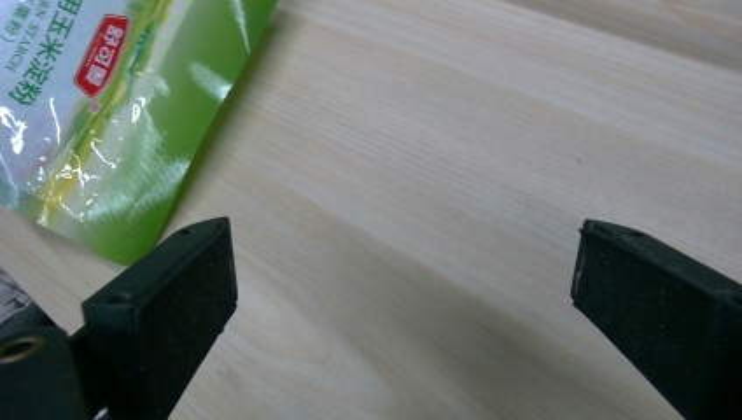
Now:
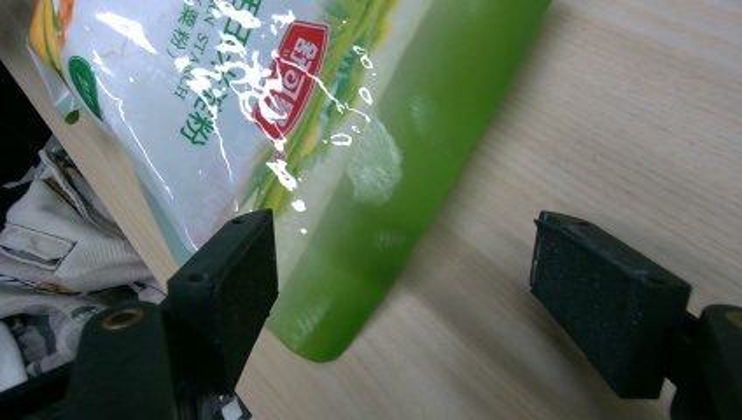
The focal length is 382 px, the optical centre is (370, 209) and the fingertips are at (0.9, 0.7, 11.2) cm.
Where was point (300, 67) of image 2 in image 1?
[111, 44]
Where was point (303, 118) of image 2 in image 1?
[113, 78]
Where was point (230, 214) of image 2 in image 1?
[53, 155]
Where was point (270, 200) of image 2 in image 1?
[86, 139]
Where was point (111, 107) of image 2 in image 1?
out of view
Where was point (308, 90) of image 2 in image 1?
[117, 59]
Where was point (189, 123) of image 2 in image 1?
[18, 88]
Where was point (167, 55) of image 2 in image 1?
[1, 39]
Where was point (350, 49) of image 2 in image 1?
[145, 30]
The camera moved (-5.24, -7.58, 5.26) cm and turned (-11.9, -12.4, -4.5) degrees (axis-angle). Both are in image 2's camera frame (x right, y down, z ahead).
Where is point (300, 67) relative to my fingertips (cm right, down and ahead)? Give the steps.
Match in image 1: (111, 44)
Lens distortion: small
Without the rotation = (111, 44) rotated by (11.9, 12.4, 4.5) degrees = (212, -52)
Disparity in y = -52 - 67 = -119 px
Pixels from centre = -52 - 209 = -261 px
Depth = (focal length · move down - pixels from centre · move ahead) / disparity = (382 · (-7.58) - (-261) · 5.26) / (-119) = (-2895.56 - (-1372.86)) / (-119) = -1522.7 / (-119) = 12.8 cm
Right of the camera = (x - centre x) · depth / focal length = (300 - 370) · 12.8 / 382 = -2.3 cm
Down from the camera = (y - centre y) · depth / focal length = (67 - 209) · 12.8 / 382 = -4.8 cm
From the fingertips = (right, down, depth) - fingertips = (-2.3, -4.8, 12.8) - (0.9, 0.7, 11.2) = (-3.2, -5.5, 1.6) cm
Between the fingers? no
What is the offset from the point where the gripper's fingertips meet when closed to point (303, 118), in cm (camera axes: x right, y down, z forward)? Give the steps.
Match in image 1: (113, 78)
Lens distortion: small
Without the rotation = (113, 78) rotated by (11.9, 12.4, 4.5) degrees = (215, -15)
Disparity in y = -15 - 118 = -133 px
Pixels from centre = -15 - 209 = -224 px
Depth = (focal length · move down - pixels from centre · move ahead) / disparity = (382 · (-7.58) - (-224) · 5.26) / (-133) = (-2895.56 - (-1178.24)) / (-133) = -1717.32 / (-133) = 12.9 cm
Right of the camera = (x - centre x) · depth / focal length = (303 - 370) · 12.9 / 382 = -2.3 cm
Down from the camera = (y - centre y) · depth / focal length = (118 - 209) · 12.9 / 382 = -3.1 cm
From the fingertips = (right, down, depth) - fingertips = (-2.3, -3.1, 12.9) - (0.9, 0.7, 11.2) = (-3.2, -3.8, 1.7) cm
Between the fingers? no
